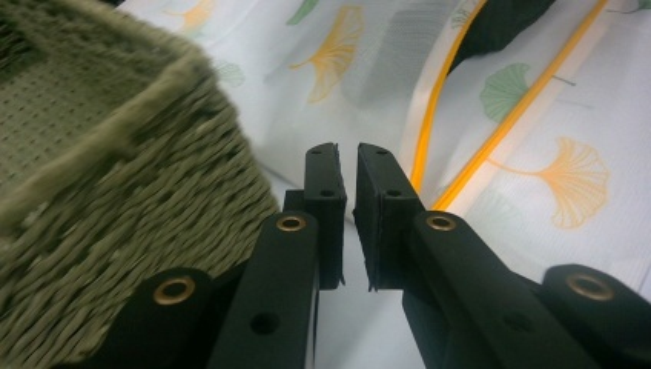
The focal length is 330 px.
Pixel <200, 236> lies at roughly 12.0 centimeters from the camera.
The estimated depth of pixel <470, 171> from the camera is 18.6 centimeters.
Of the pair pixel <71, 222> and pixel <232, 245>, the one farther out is pixel <232, 245>.
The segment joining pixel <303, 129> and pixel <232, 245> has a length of 10.9 centimeters.
